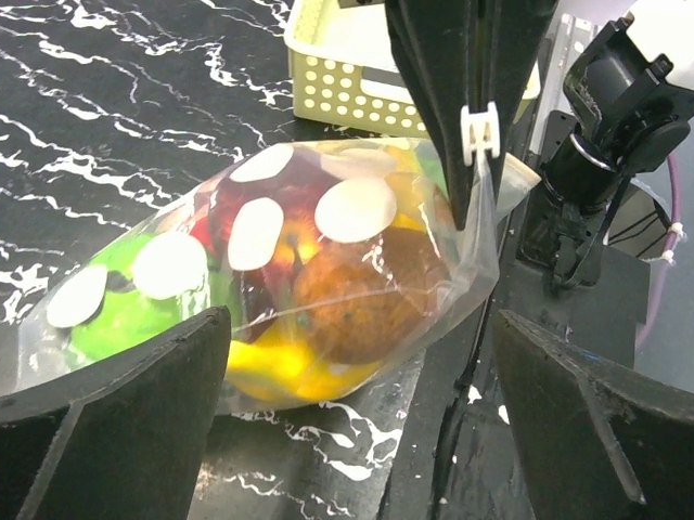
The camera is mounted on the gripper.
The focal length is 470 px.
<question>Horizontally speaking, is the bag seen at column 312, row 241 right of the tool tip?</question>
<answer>No</answer>
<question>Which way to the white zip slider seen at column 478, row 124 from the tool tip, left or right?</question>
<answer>Right</answer>
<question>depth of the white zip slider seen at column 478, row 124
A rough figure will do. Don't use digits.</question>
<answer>Thirteen centimetres</answer>
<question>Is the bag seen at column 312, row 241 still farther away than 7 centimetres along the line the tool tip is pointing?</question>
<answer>No</answer>
